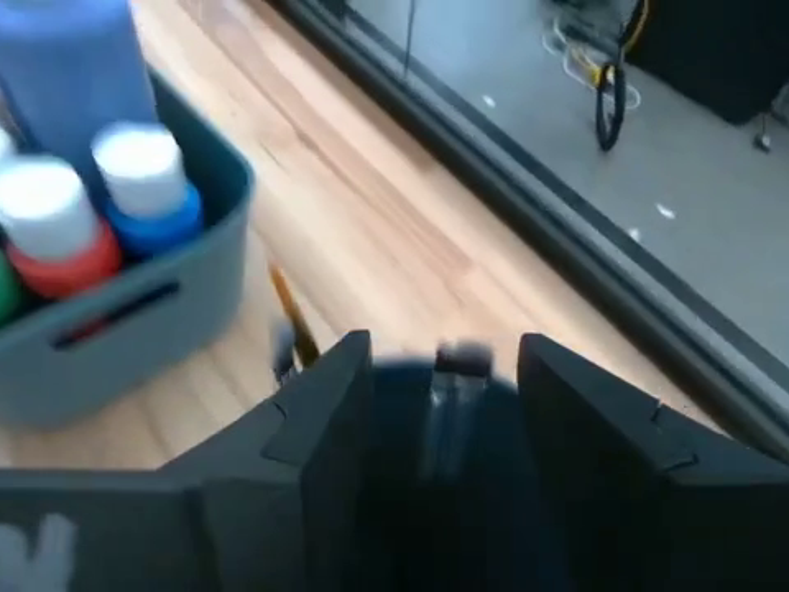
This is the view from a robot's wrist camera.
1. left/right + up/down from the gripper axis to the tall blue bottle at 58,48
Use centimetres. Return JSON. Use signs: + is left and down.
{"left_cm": 11.9, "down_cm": -7.1}
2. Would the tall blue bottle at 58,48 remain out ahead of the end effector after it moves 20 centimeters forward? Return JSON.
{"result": false}
